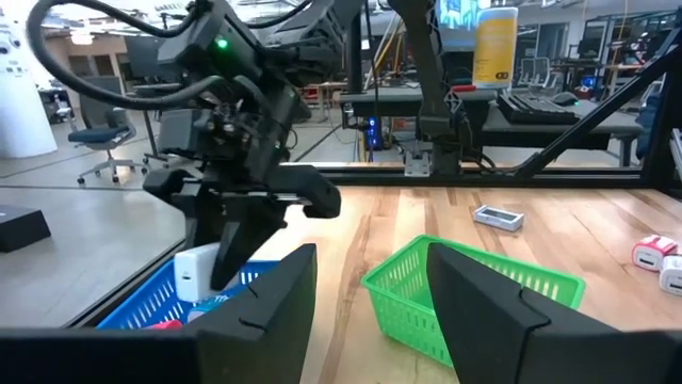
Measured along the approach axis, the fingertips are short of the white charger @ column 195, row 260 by 139mm.
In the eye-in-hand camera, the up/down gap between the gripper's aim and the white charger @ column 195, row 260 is 85mm down.
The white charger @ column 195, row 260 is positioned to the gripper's left.
